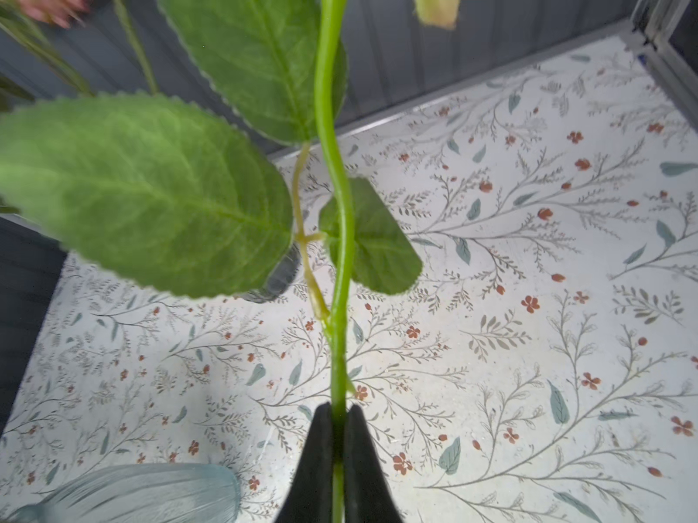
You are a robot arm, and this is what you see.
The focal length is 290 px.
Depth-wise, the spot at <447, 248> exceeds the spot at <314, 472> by 310 mm.
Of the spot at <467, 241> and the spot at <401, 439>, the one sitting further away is the spot at <467, 241>.
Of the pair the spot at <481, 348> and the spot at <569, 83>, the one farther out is the spot at <569, 83>.
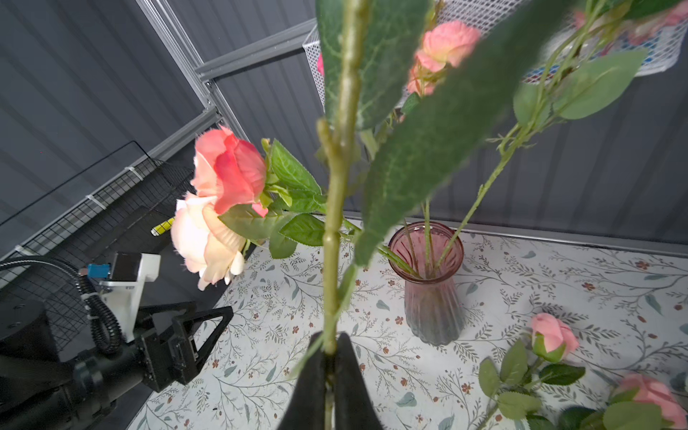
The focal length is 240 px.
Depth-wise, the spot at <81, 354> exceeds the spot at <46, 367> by 47 mm.
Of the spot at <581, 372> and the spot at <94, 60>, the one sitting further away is the spot at <94, 60>.
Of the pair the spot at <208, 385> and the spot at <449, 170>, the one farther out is the spot at <208, 385>.
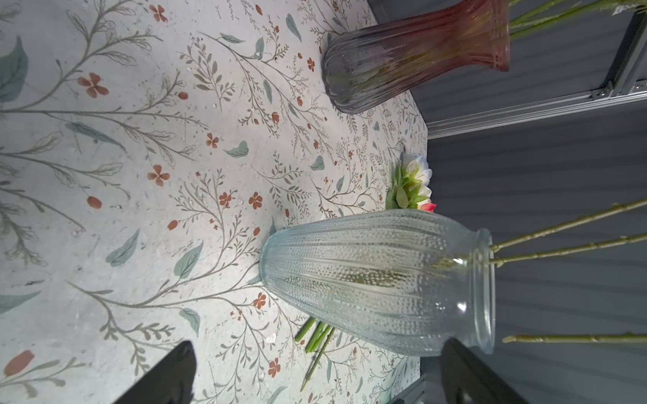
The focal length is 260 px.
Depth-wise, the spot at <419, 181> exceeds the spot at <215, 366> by 396 mm.
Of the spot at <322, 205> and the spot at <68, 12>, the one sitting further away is the spot at <322, 205>.
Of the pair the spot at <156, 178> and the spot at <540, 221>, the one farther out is the spot at <540, 221>.
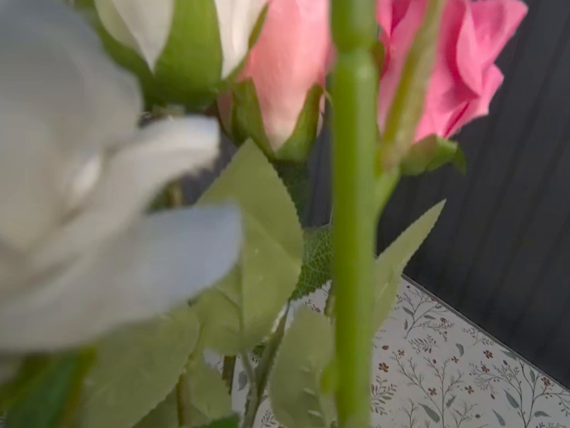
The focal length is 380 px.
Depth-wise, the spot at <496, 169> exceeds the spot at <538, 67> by 83 mm.
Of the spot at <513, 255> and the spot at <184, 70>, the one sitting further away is the spot at <513, 255>.
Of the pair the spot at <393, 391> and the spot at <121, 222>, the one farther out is the spot at <393, 391>.
